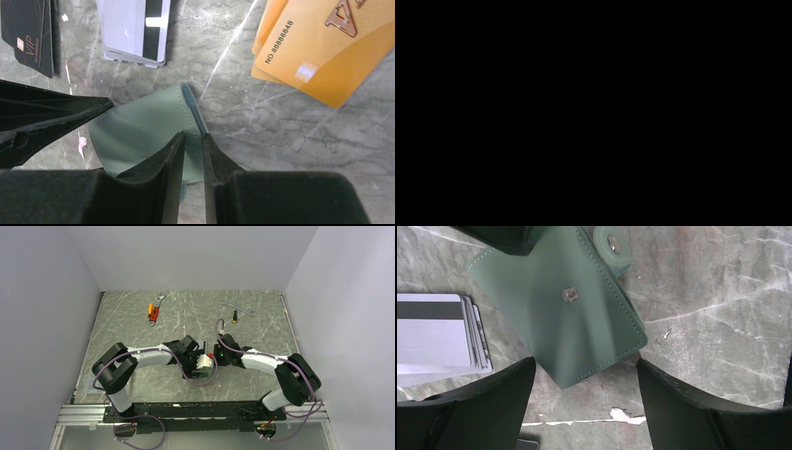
the holder at 139,130 left/right from fingers (millimetres; positive means right): -43
end effector to the holder at 139,130 axial (millimetres): 10
